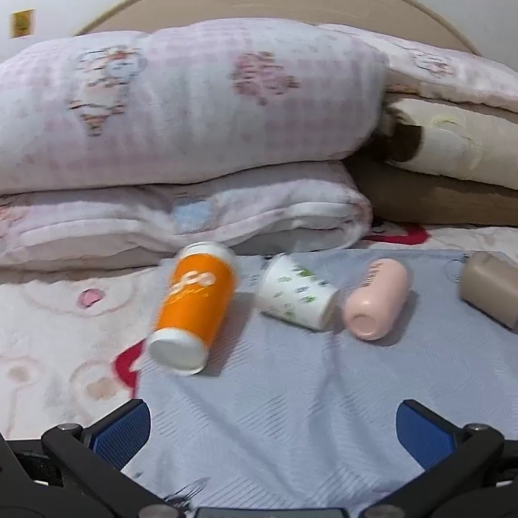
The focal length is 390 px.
Q: Taking depth into account, what's the distance between the orange container at x=205, y=277 and the light blue cloth at x=288, y=417? Roughly is fine.
A: 17 cm
Q: How wide is the orange container, for grasping purposes? Roughly is fine.
A: 6 cm
